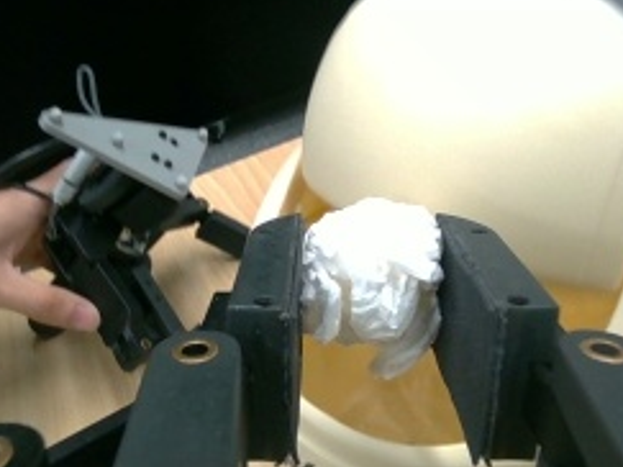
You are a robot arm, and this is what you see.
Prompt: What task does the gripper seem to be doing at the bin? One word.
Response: disposal

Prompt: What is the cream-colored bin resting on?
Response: a light wood tabletop

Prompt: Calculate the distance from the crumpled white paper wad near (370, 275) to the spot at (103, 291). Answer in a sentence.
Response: The segment joining the crumpled white paper wad near (370, 275) and the spot at (103, 291) has a length of 22.8 centimeters.

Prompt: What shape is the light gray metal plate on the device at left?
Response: roughly triangular

